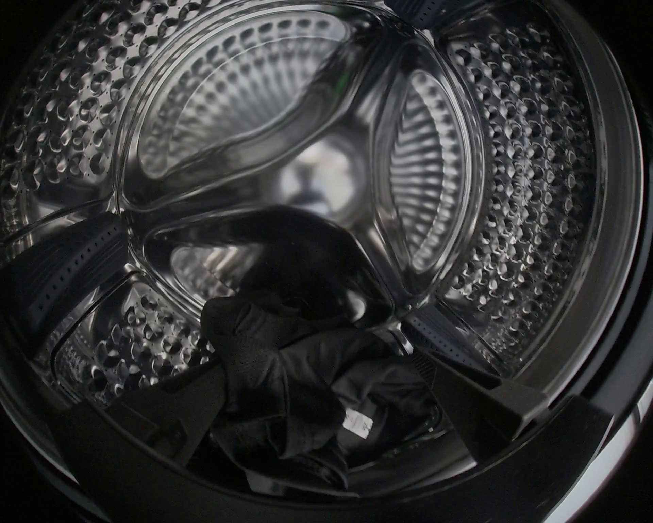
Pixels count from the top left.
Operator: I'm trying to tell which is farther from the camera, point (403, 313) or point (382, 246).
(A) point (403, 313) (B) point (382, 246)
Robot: A
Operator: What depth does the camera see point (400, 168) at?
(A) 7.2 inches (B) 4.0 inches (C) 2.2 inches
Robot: A
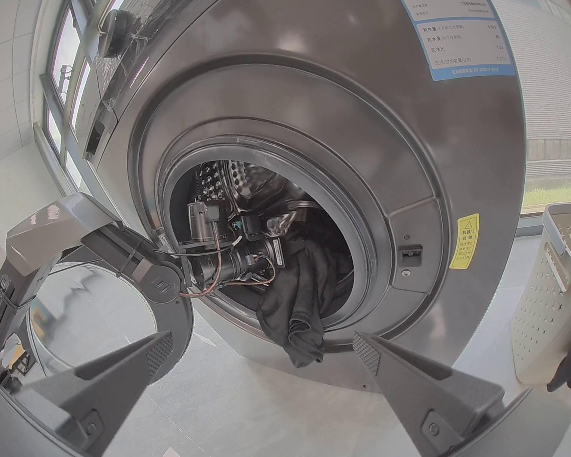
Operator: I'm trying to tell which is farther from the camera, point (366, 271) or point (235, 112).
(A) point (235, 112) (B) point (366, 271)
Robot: B
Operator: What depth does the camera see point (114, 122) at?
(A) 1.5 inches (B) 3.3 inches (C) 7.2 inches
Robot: C
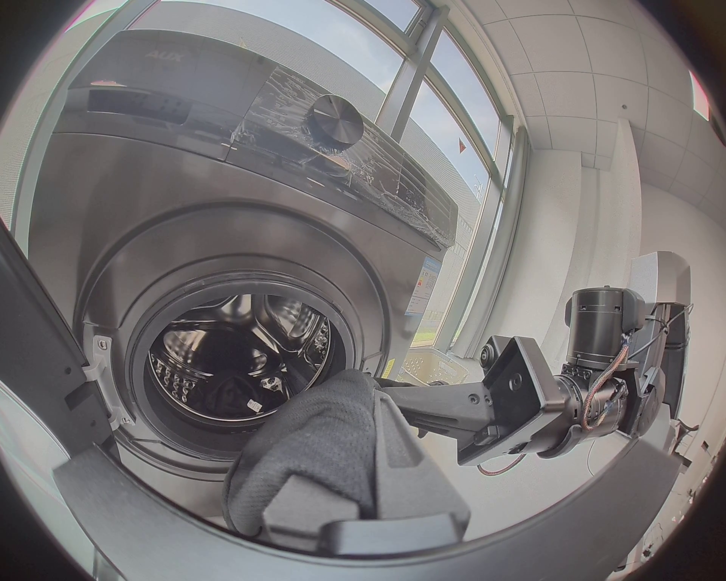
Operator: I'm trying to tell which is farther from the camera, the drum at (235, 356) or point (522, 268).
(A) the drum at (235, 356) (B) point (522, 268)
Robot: B
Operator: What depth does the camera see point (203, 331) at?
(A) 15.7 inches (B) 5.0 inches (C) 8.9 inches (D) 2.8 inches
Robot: A
